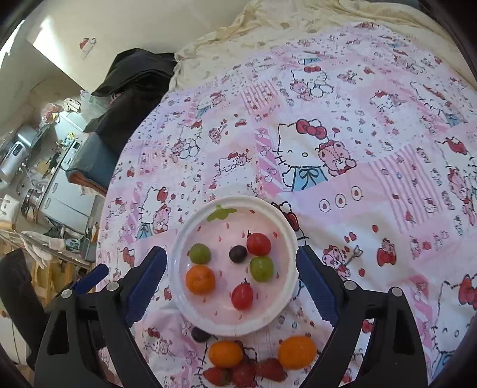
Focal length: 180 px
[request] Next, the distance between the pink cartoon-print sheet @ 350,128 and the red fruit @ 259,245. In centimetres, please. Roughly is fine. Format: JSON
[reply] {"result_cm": 22}
